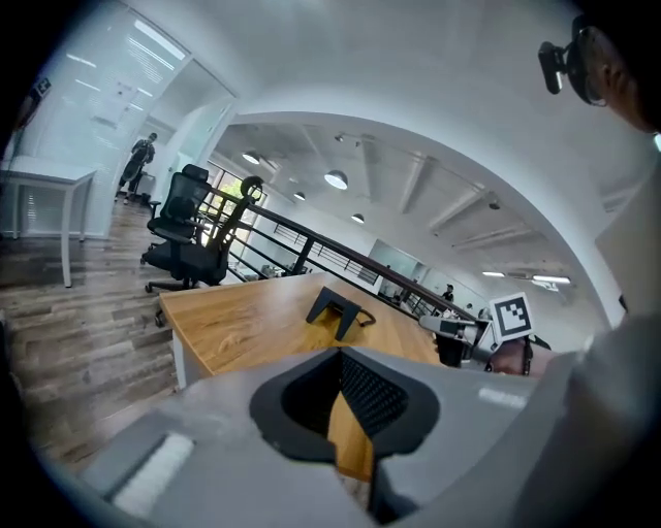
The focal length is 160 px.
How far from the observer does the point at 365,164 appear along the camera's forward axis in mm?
3943

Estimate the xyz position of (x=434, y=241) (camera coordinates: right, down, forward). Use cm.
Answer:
(402.9, -107.0, 568.9)

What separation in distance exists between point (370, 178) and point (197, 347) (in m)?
5.750

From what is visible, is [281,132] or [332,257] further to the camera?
[332,257]

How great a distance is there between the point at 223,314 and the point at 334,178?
3205 mm

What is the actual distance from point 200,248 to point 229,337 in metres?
1.029

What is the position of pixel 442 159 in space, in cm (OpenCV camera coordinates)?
(95.6, -97.1, 106.1)

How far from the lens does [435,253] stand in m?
5.718

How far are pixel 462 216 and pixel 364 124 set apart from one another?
4371mm

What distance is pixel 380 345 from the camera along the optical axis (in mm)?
506

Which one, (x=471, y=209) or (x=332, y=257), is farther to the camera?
(x=332, y=257)

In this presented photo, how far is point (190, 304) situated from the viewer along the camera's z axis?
26.7cm

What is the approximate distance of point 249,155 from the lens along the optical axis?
142.00 inches

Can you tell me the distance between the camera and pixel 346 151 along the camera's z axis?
3.720 metres

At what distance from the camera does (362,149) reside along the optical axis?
131.72 inches

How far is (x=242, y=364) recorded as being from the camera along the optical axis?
0.725 feet

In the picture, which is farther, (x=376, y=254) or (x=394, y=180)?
(x=376, y=254)

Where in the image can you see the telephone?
(336,307)
